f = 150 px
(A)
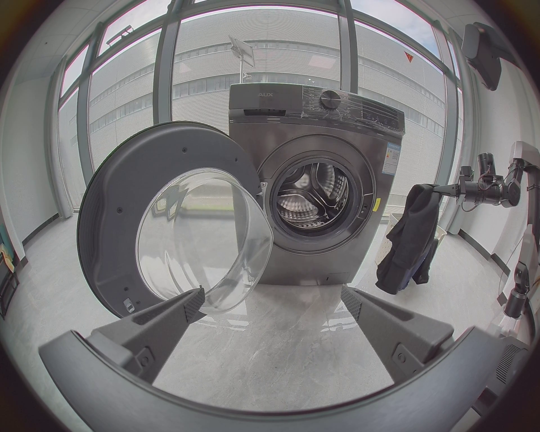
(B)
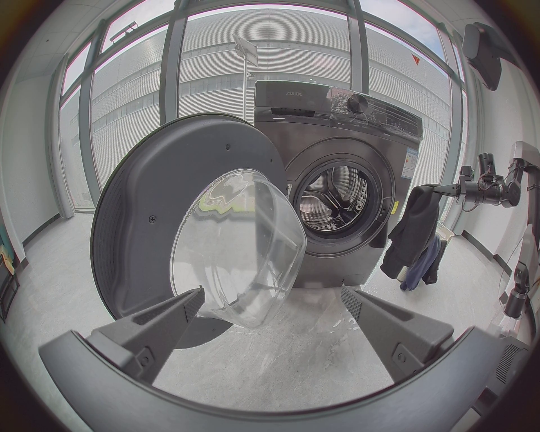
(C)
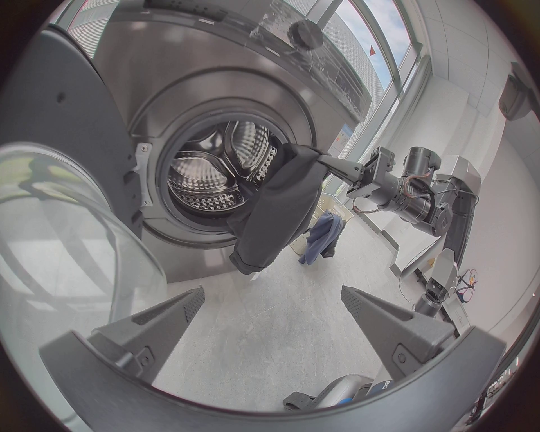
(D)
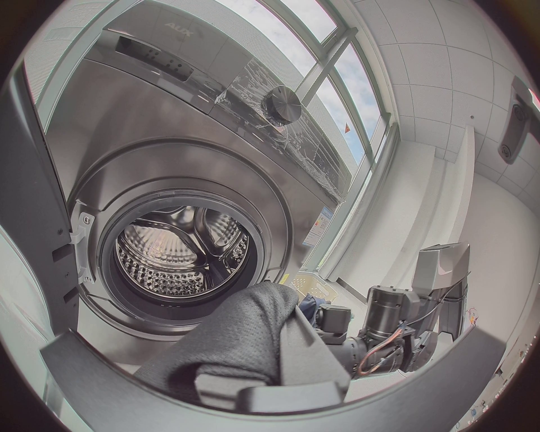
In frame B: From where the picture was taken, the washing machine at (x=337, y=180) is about 0.728 m away.
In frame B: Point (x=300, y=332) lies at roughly 0.499 m from the camera.
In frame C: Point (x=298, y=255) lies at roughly 0.942 m from the camera.
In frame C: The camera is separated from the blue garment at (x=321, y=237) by 0.743 m.
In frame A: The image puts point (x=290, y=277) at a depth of 0.671 m.
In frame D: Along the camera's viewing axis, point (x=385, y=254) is 1.677 m out.
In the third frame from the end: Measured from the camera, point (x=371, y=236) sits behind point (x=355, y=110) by 0.207 m.
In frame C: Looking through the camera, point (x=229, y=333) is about 0.444 m away.
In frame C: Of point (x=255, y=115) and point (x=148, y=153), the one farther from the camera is point (x=255, y=115).
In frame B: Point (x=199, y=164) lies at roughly 0.153 m from the camera.
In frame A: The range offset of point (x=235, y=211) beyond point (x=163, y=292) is 0.116 m.
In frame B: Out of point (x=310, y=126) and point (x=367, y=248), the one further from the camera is point (x=367, y=248).
